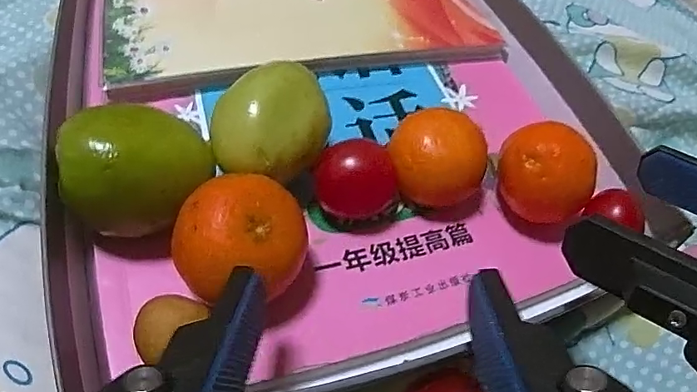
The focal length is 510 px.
Please give distance of the red tomato at x=354, y=176 from the shallow tray at x=72, y=315.
About 10.0cm.
To grasp the red tomato, what opening width is needed?
I'd put it at 2.8cm.
When you look at this picture and think about how far things are from the camera, which would you say is nearer, the red tomato or the shallow tray?
The shallow tray, by the look of it.
